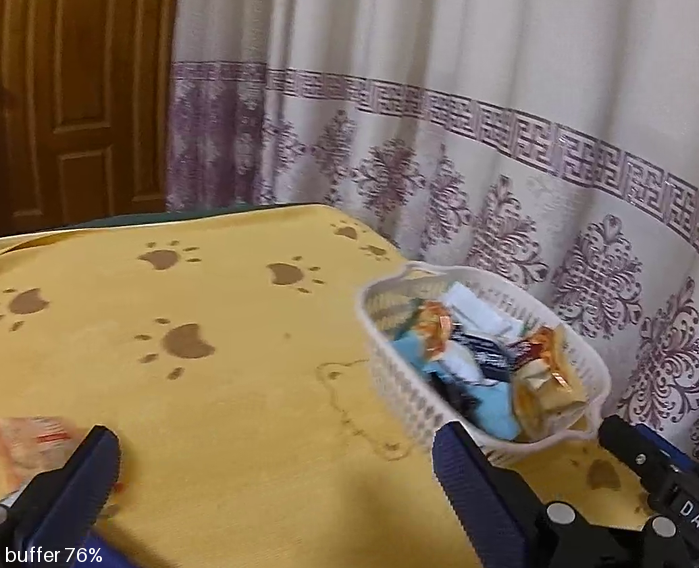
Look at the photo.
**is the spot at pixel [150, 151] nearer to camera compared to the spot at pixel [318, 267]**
No

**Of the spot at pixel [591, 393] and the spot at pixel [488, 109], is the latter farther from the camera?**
Yes

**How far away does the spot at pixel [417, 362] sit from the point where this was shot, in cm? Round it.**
23 centimetres

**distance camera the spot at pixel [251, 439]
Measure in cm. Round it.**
24 centimetres

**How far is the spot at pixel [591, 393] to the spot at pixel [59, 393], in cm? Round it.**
37 centimetres

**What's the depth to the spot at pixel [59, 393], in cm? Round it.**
22 centimetres

